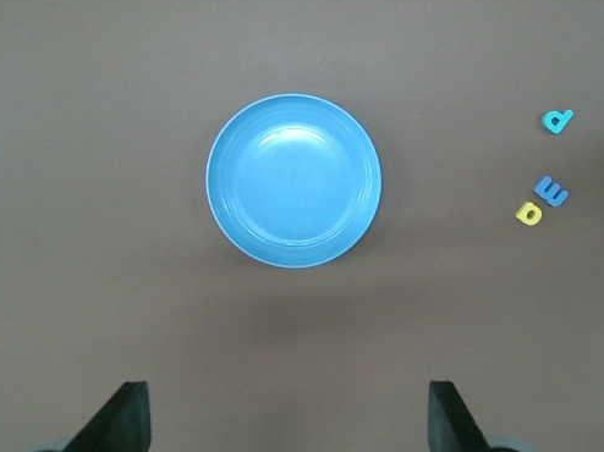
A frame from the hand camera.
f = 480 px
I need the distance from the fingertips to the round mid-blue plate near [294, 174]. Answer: About 40cm.
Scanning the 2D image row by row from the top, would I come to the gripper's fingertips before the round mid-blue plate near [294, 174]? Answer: No.
